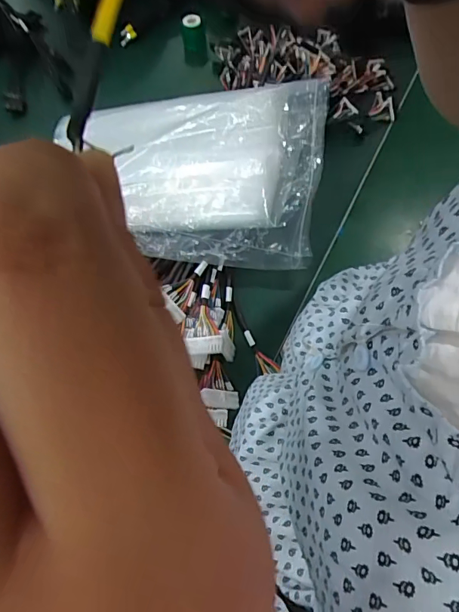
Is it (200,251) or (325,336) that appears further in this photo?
(200,251)

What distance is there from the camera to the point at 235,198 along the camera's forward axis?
1.862 ft

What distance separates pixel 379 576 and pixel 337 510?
0.029 m

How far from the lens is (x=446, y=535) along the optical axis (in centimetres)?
13.6

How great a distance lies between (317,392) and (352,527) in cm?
9.6

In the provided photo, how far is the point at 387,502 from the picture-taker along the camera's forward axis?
0.159 metres

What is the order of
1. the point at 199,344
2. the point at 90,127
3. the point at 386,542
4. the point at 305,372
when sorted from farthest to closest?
the point at 90,127
the point at 199,344
the point at 305,372
the point at 386,542

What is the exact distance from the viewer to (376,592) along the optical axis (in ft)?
0.480

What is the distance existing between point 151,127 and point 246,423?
50.9cm

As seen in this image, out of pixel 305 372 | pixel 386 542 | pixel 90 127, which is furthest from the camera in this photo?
pixel 90 127

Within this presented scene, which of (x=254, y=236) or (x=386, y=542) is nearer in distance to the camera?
(x=386, y=542)

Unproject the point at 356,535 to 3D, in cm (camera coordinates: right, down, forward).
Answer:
(4.6, 8.3, 16.2)

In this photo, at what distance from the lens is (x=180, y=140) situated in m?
0.623

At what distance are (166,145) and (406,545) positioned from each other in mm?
588

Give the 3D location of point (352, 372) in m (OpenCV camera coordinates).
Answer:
(0.061, 0.033, 0.222)

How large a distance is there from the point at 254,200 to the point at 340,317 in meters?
0.305

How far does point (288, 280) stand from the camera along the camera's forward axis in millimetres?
634

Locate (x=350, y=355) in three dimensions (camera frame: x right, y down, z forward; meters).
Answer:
(0.062, 0.025, 0.228)

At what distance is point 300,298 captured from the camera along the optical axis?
0.644 metres

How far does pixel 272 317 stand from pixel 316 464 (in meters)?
0.455

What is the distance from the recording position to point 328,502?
0.184 metres

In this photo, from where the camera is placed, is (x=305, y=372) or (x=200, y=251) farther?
(x=200, y=251)

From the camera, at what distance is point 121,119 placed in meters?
0.703
